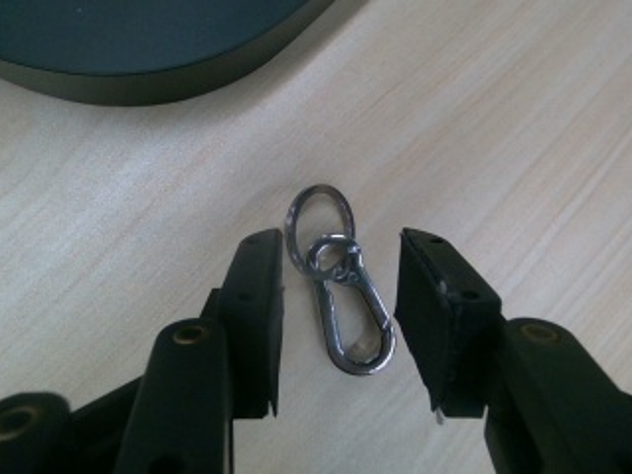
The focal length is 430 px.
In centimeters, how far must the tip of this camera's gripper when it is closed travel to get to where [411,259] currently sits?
2.5

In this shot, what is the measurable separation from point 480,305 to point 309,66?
100mm

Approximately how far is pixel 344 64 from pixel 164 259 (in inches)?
3.42

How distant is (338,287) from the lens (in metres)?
0.15

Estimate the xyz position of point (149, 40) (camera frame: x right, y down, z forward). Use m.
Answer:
(-0.051, -0.060, 0.128)

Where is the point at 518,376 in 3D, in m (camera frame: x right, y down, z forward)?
(0.030, 0.021, 0.065)

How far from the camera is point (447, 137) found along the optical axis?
0.15 metres

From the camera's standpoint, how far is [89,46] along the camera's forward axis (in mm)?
124

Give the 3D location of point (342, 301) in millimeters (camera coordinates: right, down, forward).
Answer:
(9, 22, 146)

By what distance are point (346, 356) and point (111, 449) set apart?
0.308ft

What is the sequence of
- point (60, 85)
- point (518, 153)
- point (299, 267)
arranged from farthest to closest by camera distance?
point (518, 153)
point (299, 267)
point (60, 85)

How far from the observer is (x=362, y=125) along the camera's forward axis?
0.15m

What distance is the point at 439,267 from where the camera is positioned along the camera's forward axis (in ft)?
0.28

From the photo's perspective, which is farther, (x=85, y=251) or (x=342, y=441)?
(x=342, y=441)

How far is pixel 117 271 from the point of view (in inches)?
5.06

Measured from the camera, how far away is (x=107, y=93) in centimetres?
11.2

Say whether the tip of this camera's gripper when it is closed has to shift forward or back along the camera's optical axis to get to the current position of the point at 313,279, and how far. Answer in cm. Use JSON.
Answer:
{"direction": "forward", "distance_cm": 2.7}

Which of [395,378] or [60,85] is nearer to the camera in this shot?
[60,85]

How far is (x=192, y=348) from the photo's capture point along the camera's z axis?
0.06m

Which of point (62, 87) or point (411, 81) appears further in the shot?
point (411, 81)

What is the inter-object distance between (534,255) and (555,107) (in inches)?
2.22

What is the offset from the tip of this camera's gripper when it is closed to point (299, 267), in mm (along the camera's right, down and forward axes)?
(-11, 2, 26)

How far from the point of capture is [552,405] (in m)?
0.06

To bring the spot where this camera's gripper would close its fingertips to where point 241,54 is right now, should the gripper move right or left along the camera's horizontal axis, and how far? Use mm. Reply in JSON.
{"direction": "left", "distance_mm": 25}

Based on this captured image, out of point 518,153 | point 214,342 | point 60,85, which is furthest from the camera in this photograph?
point 518,153

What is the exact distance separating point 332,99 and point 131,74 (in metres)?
0.07
